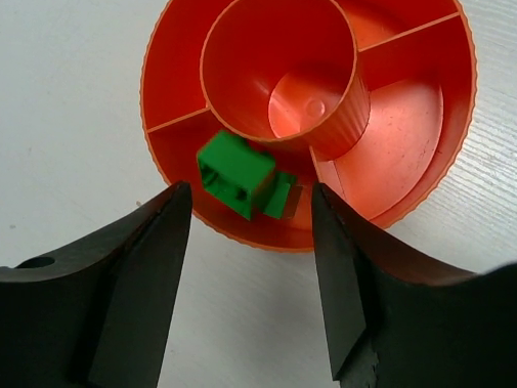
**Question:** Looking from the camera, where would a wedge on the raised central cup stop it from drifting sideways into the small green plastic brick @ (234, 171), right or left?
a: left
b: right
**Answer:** a

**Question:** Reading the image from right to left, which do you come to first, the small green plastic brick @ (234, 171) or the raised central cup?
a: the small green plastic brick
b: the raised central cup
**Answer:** b

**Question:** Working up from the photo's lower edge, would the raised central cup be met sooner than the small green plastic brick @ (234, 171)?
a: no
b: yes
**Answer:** a

